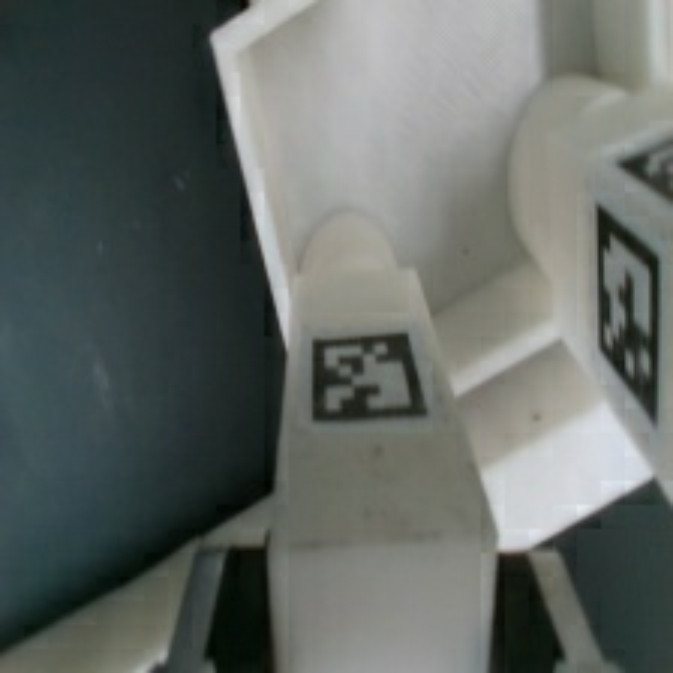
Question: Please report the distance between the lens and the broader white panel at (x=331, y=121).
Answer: Approximately 13.9 centimetres.

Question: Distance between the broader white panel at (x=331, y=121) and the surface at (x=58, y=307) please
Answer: Approximately 9.1 centimetres.

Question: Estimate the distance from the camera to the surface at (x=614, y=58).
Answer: Approximately 13.2 centimetres.

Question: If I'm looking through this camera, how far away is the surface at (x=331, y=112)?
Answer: Approximately 13.9 centimetres.

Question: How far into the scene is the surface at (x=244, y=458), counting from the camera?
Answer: Approximately 16.4 centimetres.

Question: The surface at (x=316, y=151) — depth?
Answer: Approximately 14.1 centimetres.

